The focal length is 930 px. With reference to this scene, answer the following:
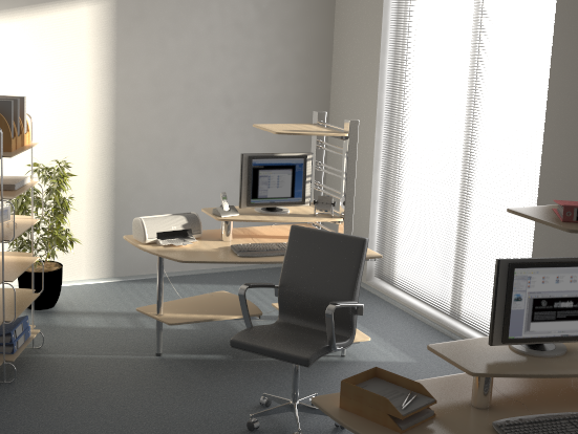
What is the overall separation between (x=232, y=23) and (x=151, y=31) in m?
0.70

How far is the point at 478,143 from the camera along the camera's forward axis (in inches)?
254

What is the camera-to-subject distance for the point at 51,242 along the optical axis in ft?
22.4

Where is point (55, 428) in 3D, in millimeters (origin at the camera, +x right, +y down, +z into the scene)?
(-1266, 1142, 5073)

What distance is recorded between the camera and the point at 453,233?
22.3 feet

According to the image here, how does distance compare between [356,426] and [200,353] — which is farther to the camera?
[200,353]

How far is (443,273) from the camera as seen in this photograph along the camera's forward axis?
6.94 metres

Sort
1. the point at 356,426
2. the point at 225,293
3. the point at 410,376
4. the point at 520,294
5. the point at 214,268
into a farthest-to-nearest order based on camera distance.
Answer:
the point at 214,268 → the point at 225,293 → the point at 410,376 → the point at 520,294 → the point at 356,426

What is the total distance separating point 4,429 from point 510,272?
9.38 feet

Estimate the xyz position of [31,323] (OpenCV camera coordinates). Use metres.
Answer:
(-1.83, 0.76, 6.65)

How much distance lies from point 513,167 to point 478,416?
9.67ft

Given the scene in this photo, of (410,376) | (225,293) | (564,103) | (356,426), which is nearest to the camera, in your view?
(356,426)

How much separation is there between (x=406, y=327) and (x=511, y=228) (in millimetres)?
1192

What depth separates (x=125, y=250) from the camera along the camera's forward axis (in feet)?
25.3

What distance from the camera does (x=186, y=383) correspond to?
18.8ft

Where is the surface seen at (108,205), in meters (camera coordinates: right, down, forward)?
(-1.47, -0.09, 7.57)

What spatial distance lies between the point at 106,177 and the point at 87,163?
200mm

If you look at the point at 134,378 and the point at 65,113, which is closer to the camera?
the point at 134,378

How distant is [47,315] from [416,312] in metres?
2.77

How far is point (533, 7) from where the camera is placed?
19.8ft

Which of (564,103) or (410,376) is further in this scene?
(410,376)

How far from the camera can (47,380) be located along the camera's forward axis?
5696mm

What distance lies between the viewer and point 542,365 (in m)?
3.87
